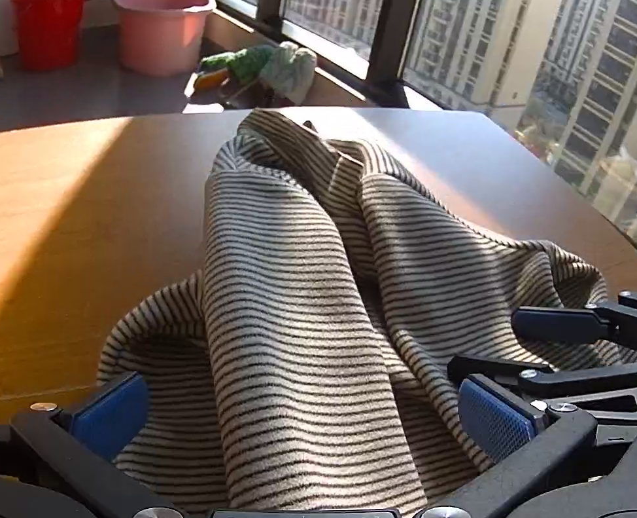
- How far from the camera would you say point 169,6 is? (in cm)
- around 186cm
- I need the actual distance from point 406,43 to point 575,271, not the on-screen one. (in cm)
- around 124cm
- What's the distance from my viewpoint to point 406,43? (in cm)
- around 132cm
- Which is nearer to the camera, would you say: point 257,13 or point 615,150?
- point 615,150
